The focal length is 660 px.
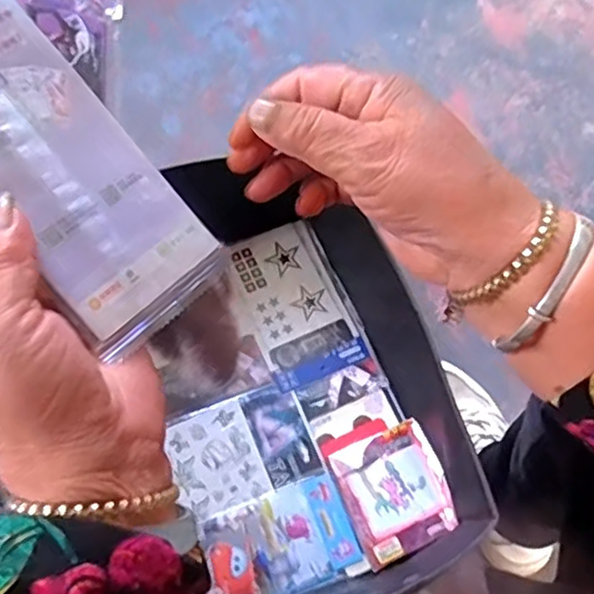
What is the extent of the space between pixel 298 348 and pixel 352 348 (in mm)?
63

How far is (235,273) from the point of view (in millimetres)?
797

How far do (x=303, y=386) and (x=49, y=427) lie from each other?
53.8 centimetres

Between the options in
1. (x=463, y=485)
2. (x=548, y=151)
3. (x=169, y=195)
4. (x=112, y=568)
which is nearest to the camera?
(x=112, y=568)

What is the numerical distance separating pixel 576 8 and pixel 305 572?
3.090 feet

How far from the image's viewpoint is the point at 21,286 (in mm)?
237

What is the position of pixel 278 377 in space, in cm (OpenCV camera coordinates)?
(-2.1, 9.2, 75.7)

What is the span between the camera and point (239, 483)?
0.709 meters

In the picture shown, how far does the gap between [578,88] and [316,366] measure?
59.4cm

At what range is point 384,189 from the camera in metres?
0.253

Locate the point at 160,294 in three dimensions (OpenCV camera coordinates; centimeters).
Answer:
(-5.8, -0.1, 28.3)

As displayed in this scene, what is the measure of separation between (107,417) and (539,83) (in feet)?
3.058

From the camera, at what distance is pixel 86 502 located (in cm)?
22.8

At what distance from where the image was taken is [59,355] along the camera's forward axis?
0.232 meters

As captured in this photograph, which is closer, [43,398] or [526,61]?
[43,398]

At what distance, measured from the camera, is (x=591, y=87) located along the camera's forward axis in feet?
3.239

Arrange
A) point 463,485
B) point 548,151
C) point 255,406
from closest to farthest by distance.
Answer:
point 463,485
point 255,406
point 548,151

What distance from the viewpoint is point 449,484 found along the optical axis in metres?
0.693

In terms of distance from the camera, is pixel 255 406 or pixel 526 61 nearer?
pixel 255 406

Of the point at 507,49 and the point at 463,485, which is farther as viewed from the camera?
the point at 507,49

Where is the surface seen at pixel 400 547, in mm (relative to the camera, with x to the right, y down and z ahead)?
(106, 258, 681)

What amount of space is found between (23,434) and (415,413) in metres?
0.568

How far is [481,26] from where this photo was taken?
3.402ft
